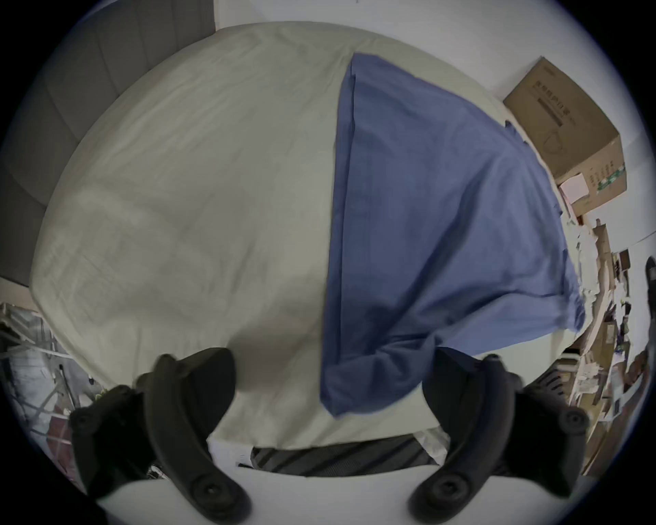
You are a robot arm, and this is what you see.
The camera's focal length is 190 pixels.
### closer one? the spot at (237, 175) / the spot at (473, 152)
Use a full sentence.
Of the two, the spot at (237, 175) and the spot at (473, 152), the one nearest the camera is the spot at (237, 175).

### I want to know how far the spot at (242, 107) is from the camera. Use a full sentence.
The camera is separated from the spot at (242, 107) by 137 mm.

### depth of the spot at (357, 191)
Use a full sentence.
Looking through the camera, the spot at (357, 191) is about 130 mm away.

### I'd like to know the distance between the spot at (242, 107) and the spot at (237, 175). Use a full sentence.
The distance separating the spot at (242, 107) and the spot at (237, 175) is roughly 93 mm.

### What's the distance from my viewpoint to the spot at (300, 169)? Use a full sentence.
The depth of the spot at (300, 169) is 128 mm.

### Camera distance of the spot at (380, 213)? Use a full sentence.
The spot at (380, 213) lies at roughly 128 mm from the camera.

